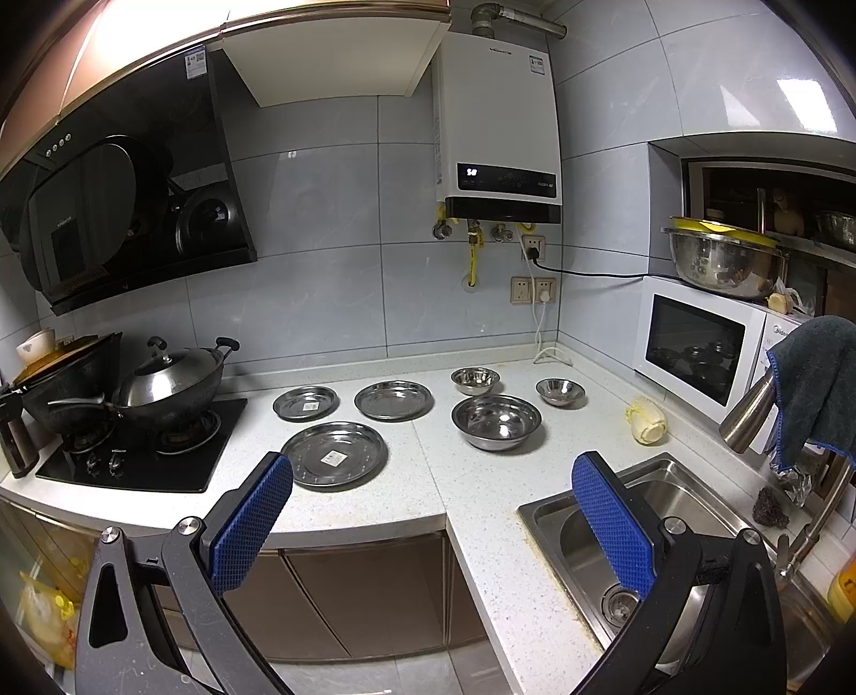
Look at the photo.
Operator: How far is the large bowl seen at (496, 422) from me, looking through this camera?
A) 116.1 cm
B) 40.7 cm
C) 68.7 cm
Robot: C) 68.7 cm
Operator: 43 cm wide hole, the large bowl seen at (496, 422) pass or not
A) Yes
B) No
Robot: A) Yes
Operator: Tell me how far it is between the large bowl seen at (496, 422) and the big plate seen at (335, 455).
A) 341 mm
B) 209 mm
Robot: A) 341 mm
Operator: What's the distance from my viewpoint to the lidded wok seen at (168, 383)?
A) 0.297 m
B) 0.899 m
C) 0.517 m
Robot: C) 0.517 m
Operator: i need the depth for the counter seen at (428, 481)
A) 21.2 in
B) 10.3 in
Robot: A) 21.2 in
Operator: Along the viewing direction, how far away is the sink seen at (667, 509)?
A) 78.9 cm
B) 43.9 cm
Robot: B) 43.9 cm
